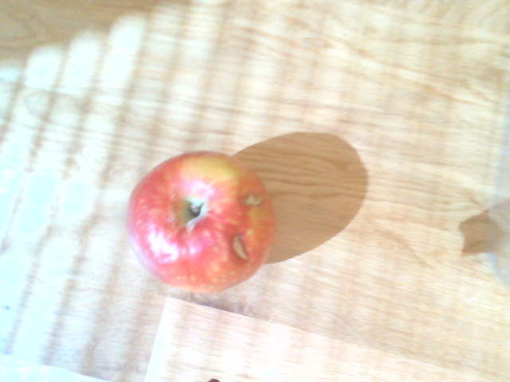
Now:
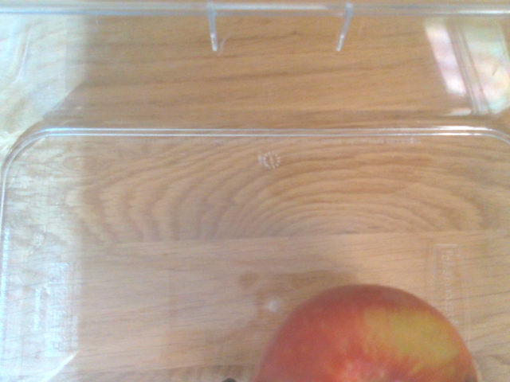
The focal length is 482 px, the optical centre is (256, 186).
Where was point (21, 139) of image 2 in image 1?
out of view
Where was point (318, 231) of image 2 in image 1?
out of view
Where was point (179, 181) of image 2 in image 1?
out of view
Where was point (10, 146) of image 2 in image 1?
out of view
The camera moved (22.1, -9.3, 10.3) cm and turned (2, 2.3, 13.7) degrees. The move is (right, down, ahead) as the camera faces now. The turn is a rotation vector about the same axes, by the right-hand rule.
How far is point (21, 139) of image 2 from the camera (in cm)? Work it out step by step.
Same point in image 1: out of view, so can't triangulate
Depth ≈ 19.3 cm
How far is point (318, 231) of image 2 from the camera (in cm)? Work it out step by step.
Same point in image 1: out of view, so can't triangulate
Depth ≈ 18.9 cm
